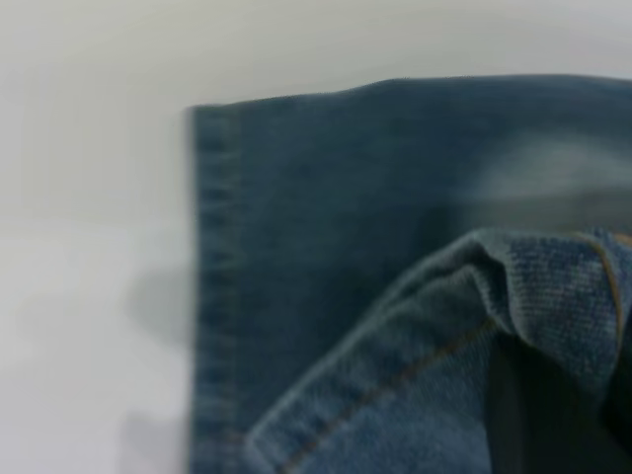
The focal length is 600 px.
The distance between the camera and the surface at (258,131) comes out to 25.2 cm.
The distance between the camera and the surface at (234,70) comes out to 26.5 cm.
The estimated depth of the surface at (178,105) from the camera is 25.7 cm.
Between the surface at (193,397) and the surface at (554,195), the one lying at greater depth is the surface at (554,195).
Seen from the camera, the surface at (207,343) lies at a depth of 23.7 cm.
From the lens, the surface at (210,318) is about 23.9 cm away.
